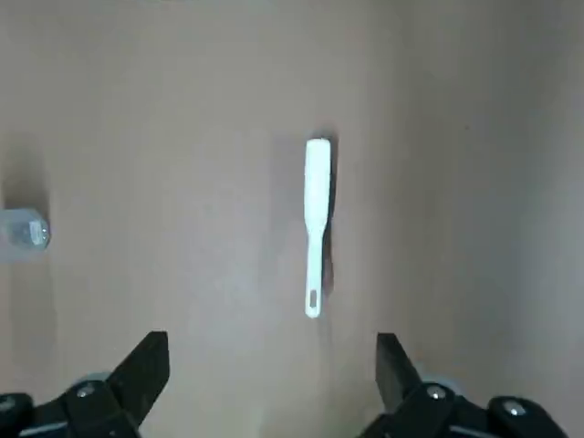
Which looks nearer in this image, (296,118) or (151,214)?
(296,118)

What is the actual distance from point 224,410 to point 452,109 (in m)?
0.677

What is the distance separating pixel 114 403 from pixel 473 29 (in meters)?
0.679

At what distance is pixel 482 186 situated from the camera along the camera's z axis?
0.588m

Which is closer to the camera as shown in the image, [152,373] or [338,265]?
[152,373]

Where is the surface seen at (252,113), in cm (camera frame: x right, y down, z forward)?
(-7.0, -18.8, 60.3)

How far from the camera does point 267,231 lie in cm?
62.4

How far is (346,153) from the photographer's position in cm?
59.9

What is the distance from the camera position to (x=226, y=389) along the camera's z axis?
0.664m

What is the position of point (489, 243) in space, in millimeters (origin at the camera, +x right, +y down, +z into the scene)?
(333, 32, 597)

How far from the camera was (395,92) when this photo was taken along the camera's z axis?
0.582 meters

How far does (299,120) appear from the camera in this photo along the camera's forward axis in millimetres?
599

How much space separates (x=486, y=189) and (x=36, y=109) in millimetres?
800

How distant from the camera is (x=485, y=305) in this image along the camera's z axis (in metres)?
0.609

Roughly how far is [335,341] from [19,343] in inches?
24.14

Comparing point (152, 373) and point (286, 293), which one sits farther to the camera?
point (286, 293)

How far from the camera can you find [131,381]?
0.358 ft

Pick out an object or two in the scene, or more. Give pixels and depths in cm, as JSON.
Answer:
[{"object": "brush", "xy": [315, 224], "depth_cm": 55.8}]
